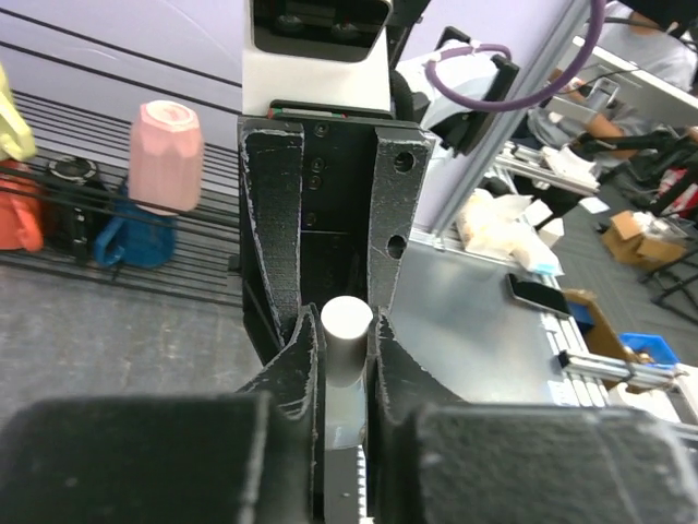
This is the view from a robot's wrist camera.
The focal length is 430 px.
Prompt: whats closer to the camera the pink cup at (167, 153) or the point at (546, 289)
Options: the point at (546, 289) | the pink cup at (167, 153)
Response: the pink cup at (167, 153)

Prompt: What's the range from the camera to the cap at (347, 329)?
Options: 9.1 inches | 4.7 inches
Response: 4.7 inches

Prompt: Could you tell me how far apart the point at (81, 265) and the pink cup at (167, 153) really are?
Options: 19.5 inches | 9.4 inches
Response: 9.4 inches

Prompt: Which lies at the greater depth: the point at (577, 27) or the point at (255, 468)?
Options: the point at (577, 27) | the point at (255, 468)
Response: the point at (577, 27)

